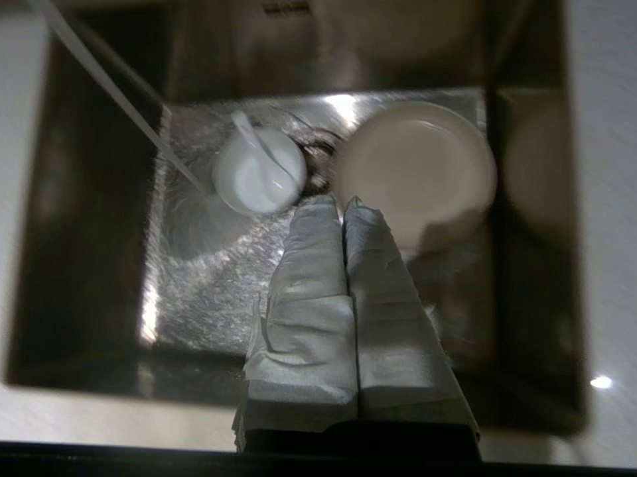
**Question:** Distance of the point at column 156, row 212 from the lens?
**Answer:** 61.0 cm.

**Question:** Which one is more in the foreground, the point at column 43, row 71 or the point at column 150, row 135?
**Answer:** Going with the point at column 43, row 71.

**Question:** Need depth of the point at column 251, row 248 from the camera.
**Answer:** I'd estimate 58.7 cm.

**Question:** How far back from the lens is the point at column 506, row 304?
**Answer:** It's 49.8 cm away.

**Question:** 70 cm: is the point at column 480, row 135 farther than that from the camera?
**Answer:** No.

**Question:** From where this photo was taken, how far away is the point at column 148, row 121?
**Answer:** I'd estimate 61.2 cm.

